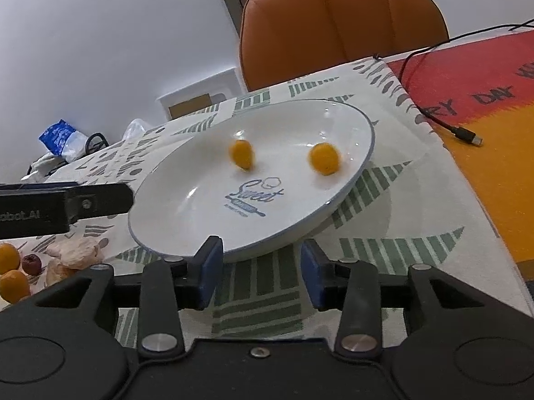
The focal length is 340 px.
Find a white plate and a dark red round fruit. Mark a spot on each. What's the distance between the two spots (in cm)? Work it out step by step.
White plate: at (195, 196), depth ≈ 31.2 cm
Dark red round fruit: at (31, 264), depth ≈ 30.2 cm
Gap across the image ≈ 20.9 cm
Depth gap = 31.2 − 30.2 = 1.0 cm
Distance = √(gap across the image² + depth gap²) = √(20.9² + 1.0²) = 20.9 cm
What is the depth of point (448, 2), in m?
1.075
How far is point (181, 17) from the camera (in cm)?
160.1
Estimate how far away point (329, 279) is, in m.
0.095
